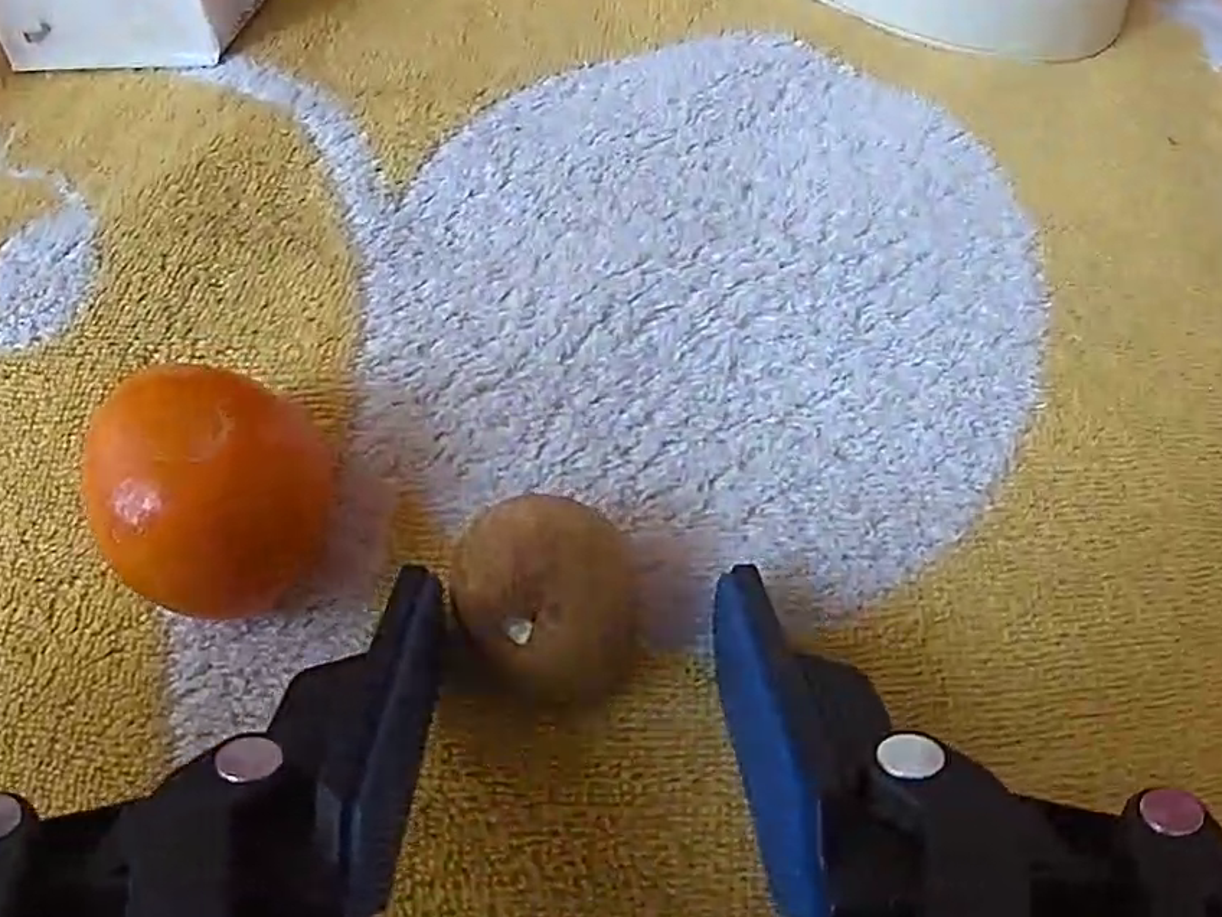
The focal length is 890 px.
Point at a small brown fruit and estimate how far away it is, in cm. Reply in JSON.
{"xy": [545, 581], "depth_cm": 11.0}
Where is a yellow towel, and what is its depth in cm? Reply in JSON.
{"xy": [1113, 398], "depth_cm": 14.2}
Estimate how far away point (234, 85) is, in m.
0.221
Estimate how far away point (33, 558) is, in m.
0.136
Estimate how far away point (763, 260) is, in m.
0.166
